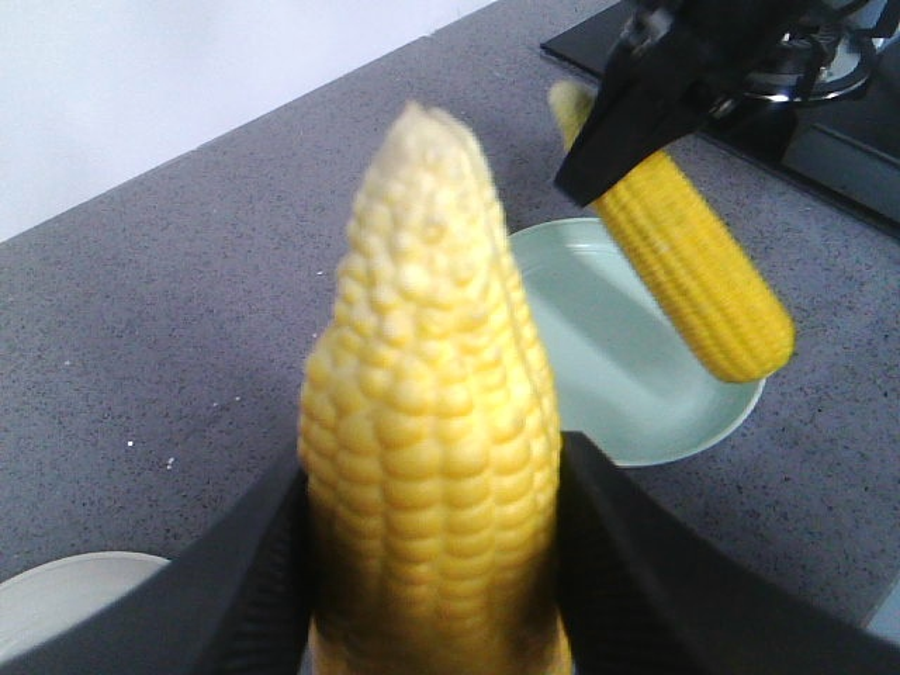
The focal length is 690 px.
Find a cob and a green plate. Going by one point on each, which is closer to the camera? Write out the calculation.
Cob: at (705, 281), depth ≈ 28.8 cm
Green plate: at (633, 386), depth ≈ 42.9 cm
Compare the depths: 28.8 < 42.9
Answer: cob
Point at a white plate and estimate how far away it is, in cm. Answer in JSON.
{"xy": [58, 594], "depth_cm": 35.3}
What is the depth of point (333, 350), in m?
0.089
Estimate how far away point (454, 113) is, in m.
0.625
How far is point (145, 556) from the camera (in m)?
0.360
